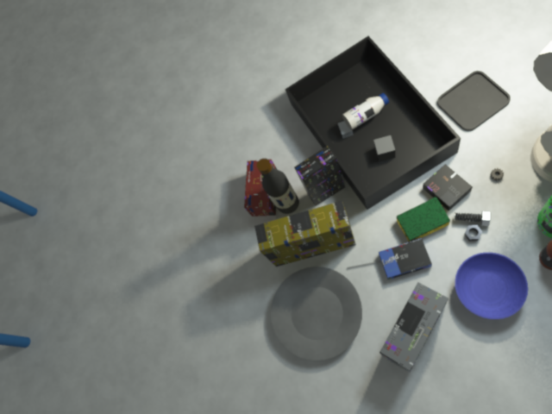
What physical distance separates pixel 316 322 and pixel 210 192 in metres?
0.451

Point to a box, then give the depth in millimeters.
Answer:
[413,327], 970 millimeters

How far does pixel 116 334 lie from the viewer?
4.028 feet

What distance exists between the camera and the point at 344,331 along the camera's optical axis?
1080mm

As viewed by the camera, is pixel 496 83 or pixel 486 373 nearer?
pixel 486 373

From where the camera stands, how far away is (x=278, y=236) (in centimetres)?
105.1

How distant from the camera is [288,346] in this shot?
1092 millimetres

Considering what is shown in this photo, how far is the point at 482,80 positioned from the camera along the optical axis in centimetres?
121.7

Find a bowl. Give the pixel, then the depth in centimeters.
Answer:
(491, 285), 104.3 centimeters

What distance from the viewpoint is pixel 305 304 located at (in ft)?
3.706

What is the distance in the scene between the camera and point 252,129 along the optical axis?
4.402 ft

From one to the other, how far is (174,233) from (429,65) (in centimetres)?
81.1

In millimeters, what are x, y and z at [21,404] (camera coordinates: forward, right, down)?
(1226, -646, 501)

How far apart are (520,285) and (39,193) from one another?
1319 millimetres

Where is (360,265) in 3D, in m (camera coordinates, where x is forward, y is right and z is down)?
(1.130, 0.197, 0.136)

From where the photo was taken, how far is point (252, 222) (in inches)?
48.94

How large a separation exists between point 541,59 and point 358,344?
670mm

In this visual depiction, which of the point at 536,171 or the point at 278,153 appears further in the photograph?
the point at 278,153

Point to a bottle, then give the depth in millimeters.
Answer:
(365, 110), 1200 millimeters

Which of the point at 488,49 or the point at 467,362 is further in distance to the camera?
the point at 488,49
